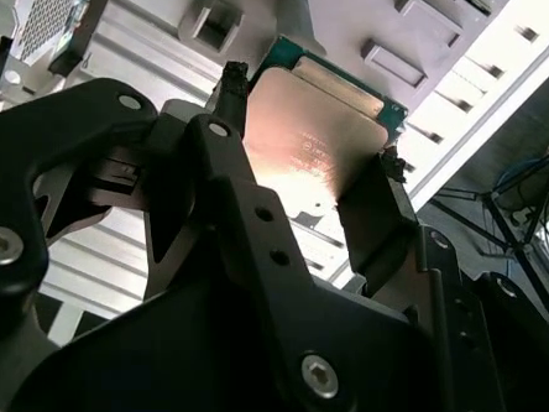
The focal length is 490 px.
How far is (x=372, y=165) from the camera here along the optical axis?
0.147 meters

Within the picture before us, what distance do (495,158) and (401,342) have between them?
1.548 meters

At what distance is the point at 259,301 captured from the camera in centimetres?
7.1

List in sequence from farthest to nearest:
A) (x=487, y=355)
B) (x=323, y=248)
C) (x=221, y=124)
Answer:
(x=323, y=248) → (x=221, y=124) → (x=487, y=355)

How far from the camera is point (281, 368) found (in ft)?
0.207

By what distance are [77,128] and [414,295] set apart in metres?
0.074

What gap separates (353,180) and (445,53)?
31.2 centimetres

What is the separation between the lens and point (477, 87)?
439mm

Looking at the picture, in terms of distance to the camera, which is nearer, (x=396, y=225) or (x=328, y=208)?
(x=396, y=225)

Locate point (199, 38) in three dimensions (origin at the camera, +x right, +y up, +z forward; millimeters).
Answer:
(-58, 129, 369)

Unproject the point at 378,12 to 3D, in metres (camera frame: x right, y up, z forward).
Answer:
(0.086, 0.158, 0.392)

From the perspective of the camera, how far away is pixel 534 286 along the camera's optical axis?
1154mm

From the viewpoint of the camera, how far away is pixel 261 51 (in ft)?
1.354

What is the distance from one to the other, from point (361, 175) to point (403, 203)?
0.021 meters

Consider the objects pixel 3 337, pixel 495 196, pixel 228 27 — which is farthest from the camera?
pixel 495 196

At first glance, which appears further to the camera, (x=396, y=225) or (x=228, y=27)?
(x=228, y=27)

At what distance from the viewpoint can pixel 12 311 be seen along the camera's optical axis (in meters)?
0.061

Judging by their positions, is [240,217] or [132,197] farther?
[132,197]

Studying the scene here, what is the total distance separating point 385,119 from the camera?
0.140 m

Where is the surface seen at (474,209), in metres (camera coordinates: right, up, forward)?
(0.600, -0.009, 1.485)

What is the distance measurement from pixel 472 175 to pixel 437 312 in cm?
154.9

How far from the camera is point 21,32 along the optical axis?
10.34 inches
